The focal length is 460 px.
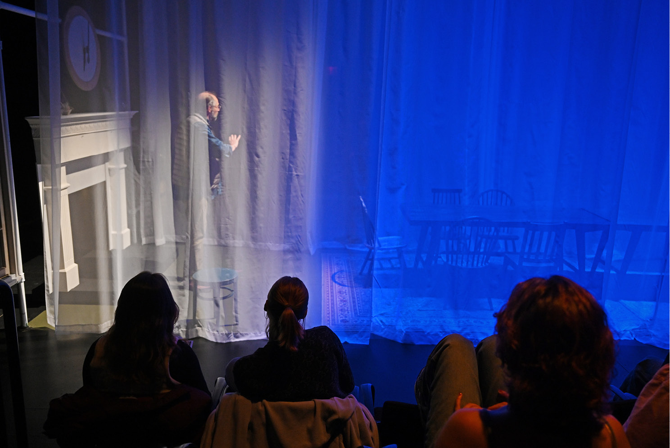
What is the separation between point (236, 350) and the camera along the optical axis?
2.80 metres

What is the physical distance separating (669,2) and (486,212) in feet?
5.25

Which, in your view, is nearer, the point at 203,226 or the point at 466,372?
the point at 466,372

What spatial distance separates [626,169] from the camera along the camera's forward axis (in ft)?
9.64

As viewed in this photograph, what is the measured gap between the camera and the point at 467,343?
1.28m

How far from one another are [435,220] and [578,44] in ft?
4.40

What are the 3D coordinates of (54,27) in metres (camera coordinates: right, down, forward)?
(-1.62, -1.13, 2.64)

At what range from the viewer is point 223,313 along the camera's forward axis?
2932mm

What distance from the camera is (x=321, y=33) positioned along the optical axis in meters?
2.66

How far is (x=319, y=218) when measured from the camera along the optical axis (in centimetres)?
288

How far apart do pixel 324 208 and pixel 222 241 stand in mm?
679

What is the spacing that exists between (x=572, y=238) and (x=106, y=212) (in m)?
2.97

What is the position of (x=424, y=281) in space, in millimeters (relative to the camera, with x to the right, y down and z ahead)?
(586, 372, 2980)

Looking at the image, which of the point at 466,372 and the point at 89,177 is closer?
the point at 466,372

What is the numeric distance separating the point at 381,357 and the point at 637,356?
5.29ft

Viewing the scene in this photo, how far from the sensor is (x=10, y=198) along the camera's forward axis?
3.03 m

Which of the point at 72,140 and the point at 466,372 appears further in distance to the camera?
the point at 72,140

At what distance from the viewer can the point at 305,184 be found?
281 centimetres

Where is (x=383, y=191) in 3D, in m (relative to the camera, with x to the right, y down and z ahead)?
(0.31, -0.20, 2.88)

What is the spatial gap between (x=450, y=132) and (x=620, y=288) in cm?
158

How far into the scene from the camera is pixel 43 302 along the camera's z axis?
338 centimetres
